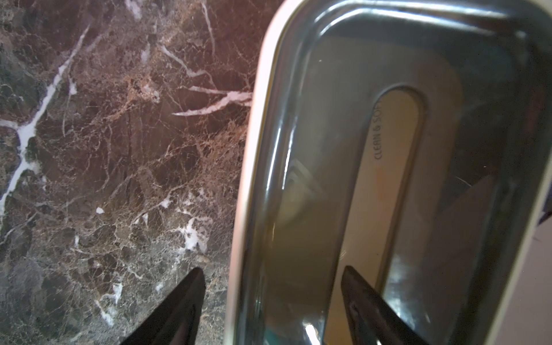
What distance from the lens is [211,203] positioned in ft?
0.506

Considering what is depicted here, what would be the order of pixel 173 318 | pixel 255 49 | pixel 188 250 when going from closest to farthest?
pixel 173 318
pixel 255 49
pixel 188 250

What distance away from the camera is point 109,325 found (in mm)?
178

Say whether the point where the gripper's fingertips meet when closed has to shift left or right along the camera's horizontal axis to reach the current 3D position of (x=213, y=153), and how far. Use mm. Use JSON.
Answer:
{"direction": "left", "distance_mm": 45}

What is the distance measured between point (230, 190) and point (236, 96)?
0.218 ft

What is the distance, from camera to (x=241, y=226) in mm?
93

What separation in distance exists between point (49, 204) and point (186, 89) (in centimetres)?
15.5

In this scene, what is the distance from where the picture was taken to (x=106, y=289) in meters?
0.173

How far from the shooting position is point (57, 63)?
0.490 ft

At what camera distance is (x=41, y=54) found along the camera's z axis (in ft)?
0.490

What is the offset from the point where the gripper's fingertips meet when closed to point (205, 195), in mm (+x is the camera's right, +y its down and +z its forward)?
(-53, -29, 59)

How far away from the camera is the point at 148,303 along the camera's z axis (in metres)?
0.171

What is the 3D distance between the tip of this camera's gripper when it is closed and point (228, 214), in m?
0.070

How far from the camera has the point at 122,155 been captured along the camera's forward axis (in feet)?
0.509

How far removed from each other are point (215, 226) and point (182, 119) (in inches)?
3.25

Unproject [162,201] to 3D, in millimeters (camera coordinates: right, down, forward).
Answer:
(-89, 26, 157)

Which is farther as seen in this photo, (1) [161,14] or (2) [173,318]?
(1) [161,14]

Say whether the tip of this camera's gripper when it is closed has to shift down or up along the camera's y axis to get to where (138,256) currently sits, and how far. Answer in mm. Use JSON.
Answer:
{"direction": "down", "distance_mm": 21}

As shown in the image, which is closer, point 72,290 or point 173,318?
point 173,318

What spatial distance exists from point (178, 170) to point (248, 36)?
106mm

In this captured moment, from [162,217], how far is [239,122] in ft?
0.319

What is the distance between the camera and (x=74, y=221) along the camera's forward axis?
166 mm

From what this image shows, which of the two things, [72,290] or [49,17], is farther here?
[72,290]

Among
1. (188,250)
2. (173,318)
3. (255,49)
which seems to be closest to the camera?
(173,318)

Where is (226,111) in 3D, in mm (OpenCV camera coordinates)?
(-33, -39, 144)

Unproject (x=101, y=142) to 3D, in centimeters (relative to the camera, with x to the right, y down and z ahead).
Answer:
(-13.6, -1.8, 15.5)

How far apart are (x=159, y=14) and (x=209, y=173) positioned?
0.369 feet
